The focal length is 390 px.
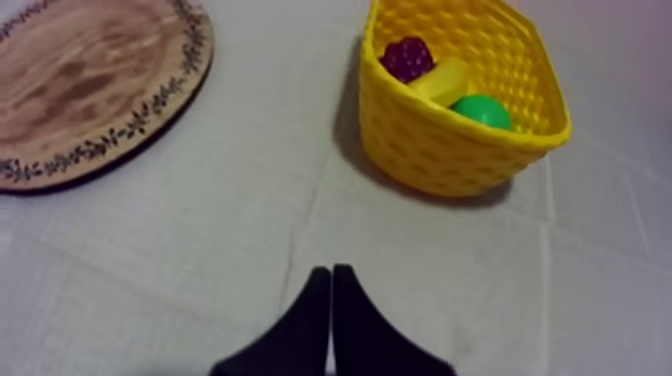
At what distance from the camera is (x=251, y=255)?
0.26 meters

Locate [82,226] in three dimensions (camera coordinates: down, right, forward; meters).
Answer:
(0.027, -0.193, 0.236)

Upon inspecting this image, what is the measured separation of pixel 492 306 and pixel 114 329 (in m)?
0.28

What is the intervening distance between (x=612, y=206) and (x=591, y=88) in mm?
248

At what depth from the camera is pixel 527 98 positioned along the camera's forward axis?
1.135ft

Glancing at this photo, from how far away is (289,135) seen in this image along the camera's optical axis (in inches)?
12.75

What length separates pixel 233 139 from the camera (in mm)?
309

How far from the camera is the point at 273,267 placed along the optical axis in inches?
10.22

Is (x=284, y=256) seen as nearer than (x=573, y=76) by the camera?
Yes

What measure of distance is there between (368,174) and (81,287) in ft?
0.79

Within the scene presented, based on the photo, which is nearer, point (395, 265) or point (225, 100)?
point (395, 265)

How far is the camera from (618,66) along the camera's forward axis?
0.56 m

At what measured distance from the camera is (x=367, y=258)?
280 millimetres

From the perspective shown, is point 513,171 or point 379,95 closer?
point 379,95

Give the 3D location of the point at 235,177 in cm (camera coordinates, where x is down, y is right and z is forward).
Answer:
(-0.9, -8.5, 29.0)

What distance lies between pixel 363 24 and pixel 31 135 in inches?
15.02

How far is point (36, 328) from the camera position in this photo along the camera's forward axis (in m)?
0.19

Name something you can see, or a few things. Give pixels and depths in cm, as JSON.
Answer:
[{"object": "basket", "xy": [450, 160], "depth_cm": 26.9}]
